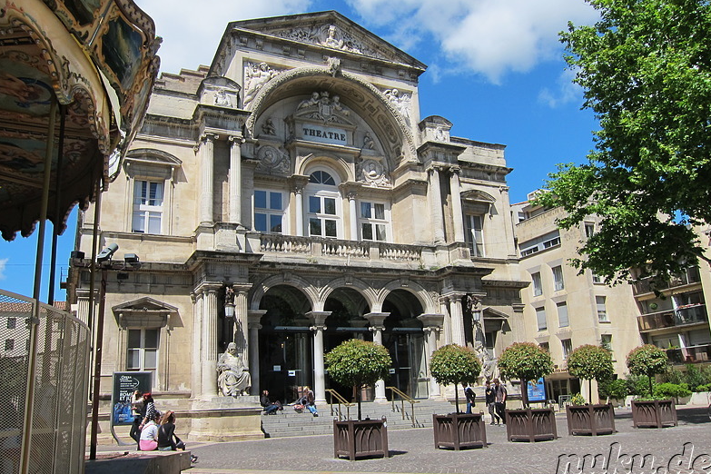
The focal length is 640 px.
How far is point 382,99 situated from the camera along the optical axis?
2965 cm

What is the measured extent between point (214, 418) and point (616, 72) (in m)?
17.8

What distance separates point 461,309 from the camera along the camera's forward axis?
26797mm

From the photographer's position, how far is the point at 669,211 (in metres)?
21.4

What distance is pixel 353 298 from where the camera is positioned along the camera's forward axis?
27510mm

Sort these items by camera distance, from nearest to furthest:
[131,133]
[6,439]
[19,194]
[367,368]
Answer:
[6,439] < [131,133] < [19,194] < [367,368]

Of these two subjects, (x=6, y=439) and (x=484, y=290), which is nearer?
(x=6, y=439)

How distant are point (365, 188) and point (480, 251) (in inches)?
248

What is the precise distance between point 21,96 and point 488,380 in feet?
70.6

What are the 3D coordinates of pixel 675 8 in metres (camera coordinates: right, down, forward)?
(9.97, -7.12, 20.10)

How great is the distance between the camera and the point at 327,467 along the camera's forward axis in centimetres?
1343

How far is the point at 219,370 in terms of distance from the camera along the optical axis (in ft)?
72.2

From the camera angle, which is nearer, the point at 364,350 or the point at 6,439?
the point at 6,439

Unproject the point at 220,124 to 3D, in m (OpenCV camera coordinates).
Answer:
(-5.23, -4.34, 24.96)

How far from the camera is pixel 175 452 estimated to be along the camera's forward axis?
43.5ft

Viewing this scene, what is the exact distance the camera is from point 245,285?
2318cm

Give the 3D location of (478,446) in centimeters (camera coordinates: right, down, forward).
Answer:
(299, 511, 1573)

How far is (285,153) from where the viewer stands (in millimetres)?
28421

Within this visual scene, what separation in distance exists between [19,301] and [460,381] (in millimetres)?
15708

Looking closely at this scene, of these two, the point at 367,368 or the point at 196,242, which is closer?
the point at 367,368

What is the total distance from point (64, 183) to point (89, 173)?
2.79 ft

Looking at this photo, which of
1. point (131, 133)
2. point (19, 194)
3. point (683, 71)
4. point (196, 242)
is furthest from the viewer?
point (196, 242)

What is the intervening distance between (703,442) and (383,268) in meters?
13.6
